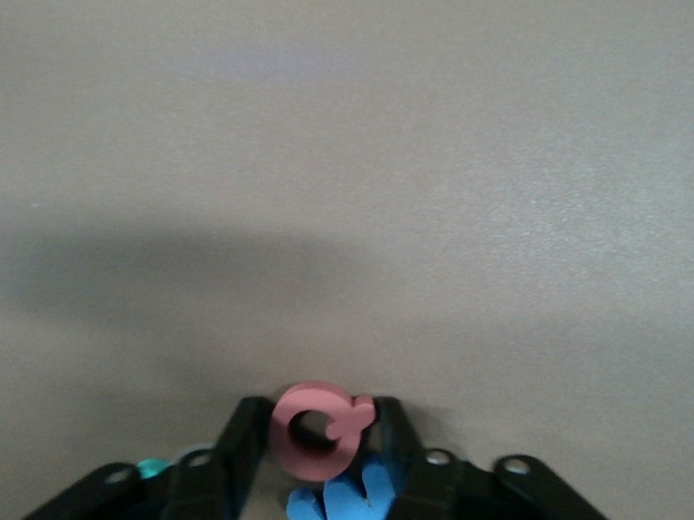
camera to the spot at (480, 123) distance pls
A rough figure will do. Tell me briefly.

Around 6 inches.

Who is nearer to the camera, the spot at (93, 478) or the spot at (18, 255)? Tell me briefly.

It looks like the spot at (93, 478) is nearer.

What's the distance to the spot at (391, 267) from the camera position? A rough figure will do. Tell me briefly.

It's about 6 inches away.

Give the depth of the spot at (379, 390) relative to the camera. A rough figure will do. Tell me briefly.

About 6 inches from the camera.

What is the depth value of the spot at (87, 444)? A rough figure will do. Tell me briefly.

Close to 6 inches.

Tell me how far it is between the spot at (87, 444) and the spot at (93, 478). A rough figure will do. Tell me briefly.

Close to 3 inches.

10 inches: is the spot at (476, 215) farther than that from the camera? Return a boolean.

False

